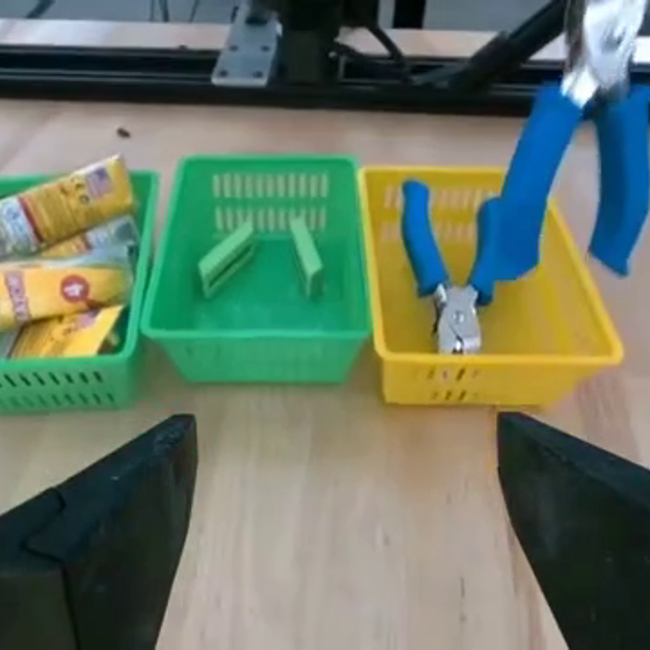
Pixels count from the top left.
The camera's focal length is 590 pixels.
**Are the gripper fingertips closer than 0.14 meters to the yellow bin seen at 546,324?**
No

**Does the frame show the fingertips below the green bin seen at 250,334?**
Yes

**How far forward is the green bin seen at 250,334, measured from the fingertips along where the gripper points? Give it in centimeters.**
About 16.3 centimeters

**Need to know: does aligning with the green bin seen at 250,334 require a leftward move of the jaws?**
Yes

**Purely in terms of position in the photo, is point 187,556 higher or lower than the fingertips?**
Lower

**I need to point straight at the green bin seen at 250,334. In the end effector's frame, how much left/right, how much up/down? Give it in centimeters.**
2.9 centimeters left; 4.1 centimeters down

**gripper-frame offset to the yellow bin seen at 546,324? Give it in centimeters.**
13.4 centimeters right; 5.3 centimeters down; 21.4 centimeters forward

